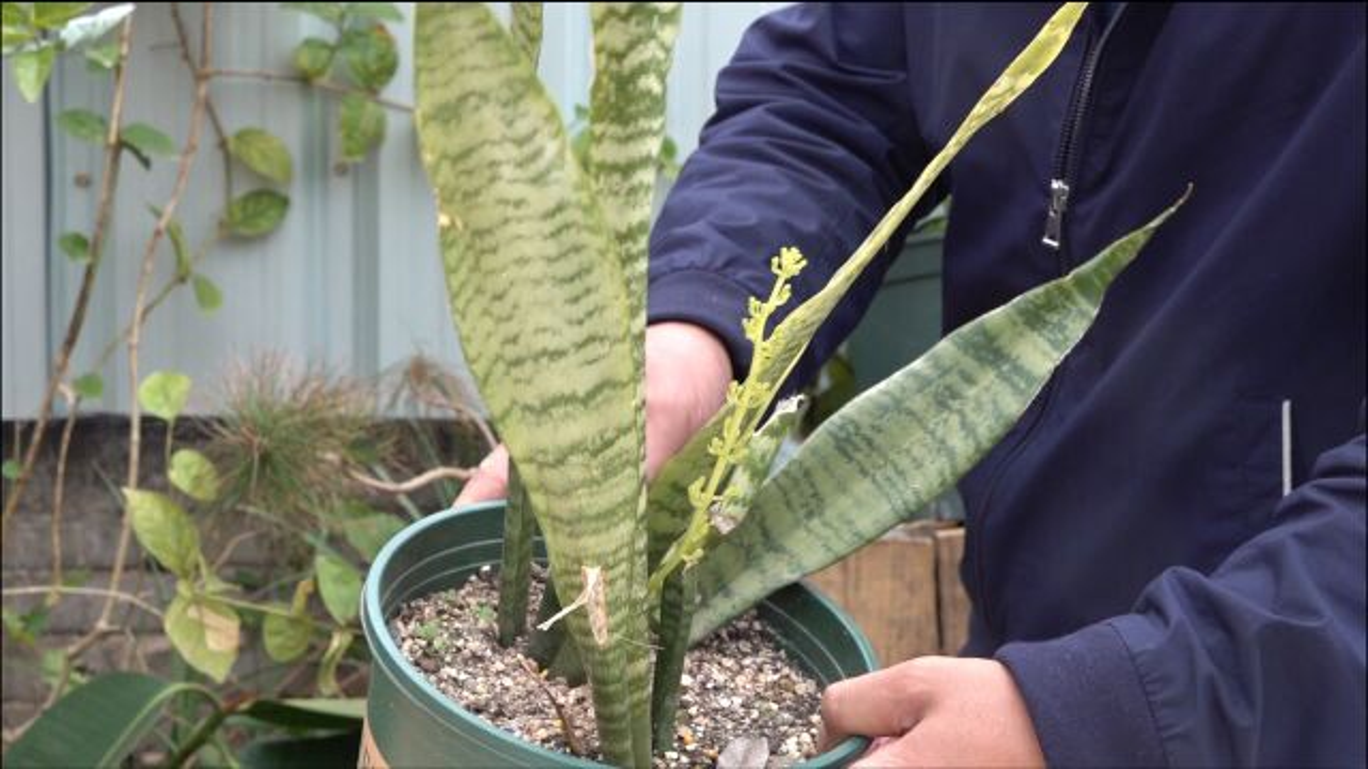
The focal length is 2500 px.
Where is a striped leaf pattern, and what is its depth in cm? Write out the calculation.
Pixel: (907, 438)
Edge pixels: (693, 626), (1185, 195)
Size in pixels = √((1185 - 693)² + (626 - 195)²) = 654 px
Actual size ≈ 30.6 cm
Distance from the camera = focal length × actual size / size in pixels = 2500 × 30.6 / 654 = 117.0 cm
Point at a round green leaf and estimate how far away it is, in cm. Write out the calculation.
Pixel: (163, 530)
Edge pixels: (133, 490), (193, 573)
Size in pixels = √((193 - 133)² + (573 - 490)²) = 102 px
Actual size ≈ 8.8 cm
Distance from the camera = focal length × actual size / size in pixels = 2500 × 8.8 / 102 = 215.7 cm
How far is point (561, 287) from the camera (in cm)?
99.6
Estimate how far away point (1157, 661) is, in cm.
121.6
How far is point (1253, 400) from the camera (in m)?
1.536
